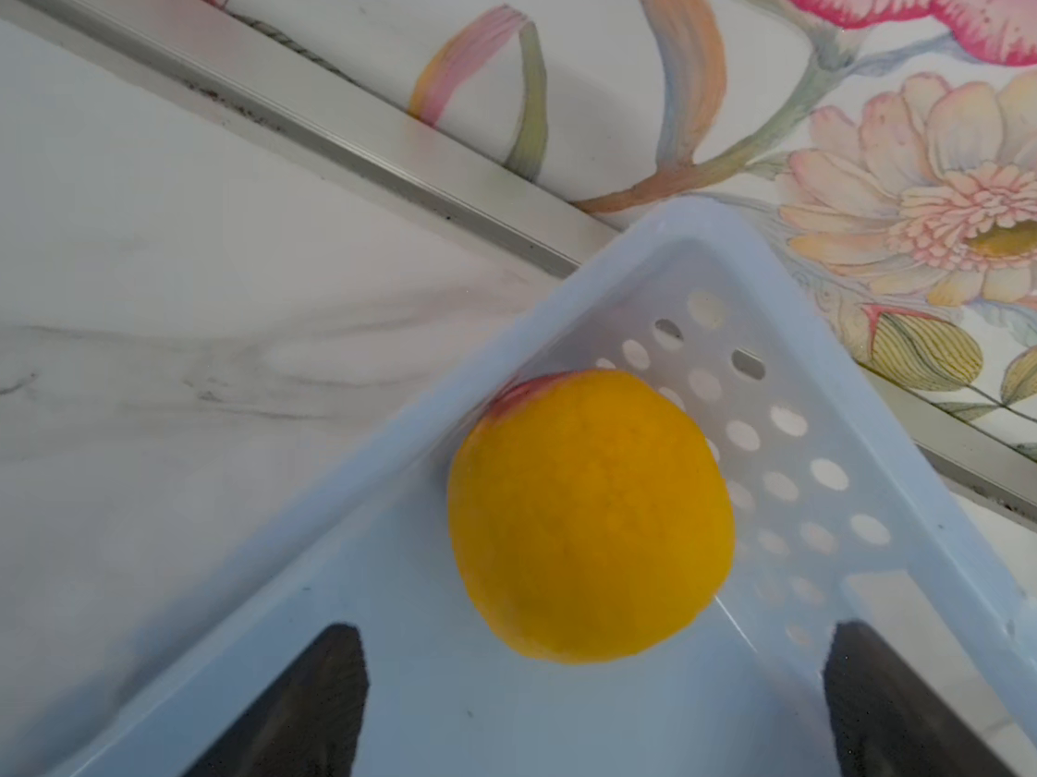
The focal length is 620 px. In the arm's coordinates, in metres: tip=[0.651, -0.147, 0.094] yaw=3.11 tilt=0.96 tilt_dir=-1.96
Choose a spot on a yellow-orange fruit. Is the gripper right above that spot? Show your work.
Yellow-orange fruit: pixel (590, 512)
Going straight down, the gripper lands at: (471, 636)
Error right in the picture ≈ 0.005 m
Error up in the picture ≈ 0.022 m
Picture right, in the arm's axes = (cos(yaw), sin(yaw)) = (cos(3.11), sin(3.11)) = (-1.000, 0.032)
Picture up, in the arm's axes = (-sin(yaw), cos(yaw)) = (-0.032, -1.000)
Move = error right * picture right + error up * picture up = 0.005 * (-1.000, 0.032) + 0.022 * (-0.032, -1.000) = (-0.006, -0.022) m
Target = tip + move = (0.651, -0.147) + (-0.006, -0.022) = (0.645, -0.169) m
Length of the move = sqrt((-0.006)^2 + (-0.022)^2) = 0.023 m
Lined up (within 0.02 m)? 0.023 >= 0.02, so no
